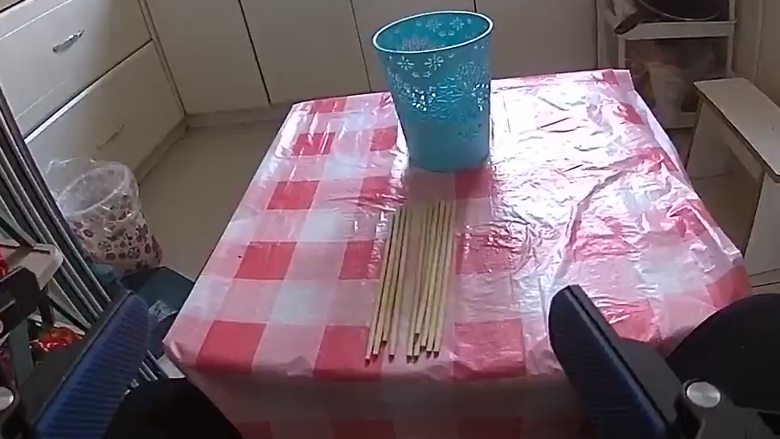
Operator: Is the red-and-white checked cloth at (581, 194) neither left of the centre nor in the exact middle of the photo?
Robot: yes
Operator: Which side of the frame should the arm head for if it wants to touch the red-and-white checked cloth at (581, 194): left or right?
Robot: right
